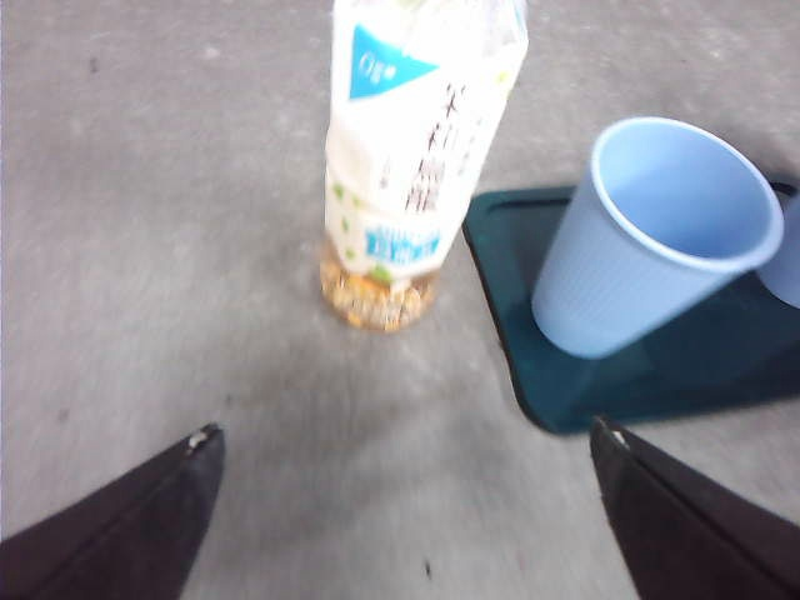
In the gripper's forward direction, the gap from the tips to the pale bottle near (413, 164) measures 10.4cm.
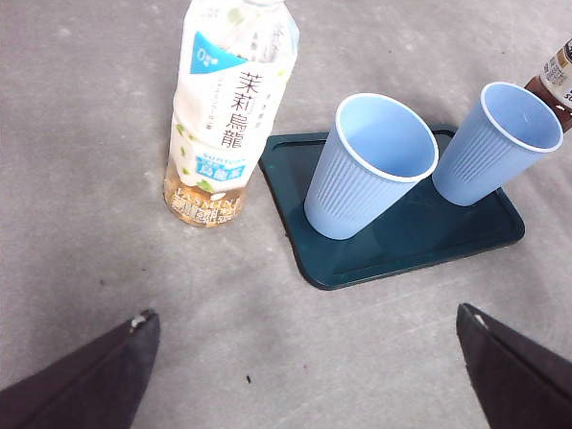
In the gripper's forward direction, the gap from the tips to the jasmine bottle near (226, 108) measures 15.1cm.
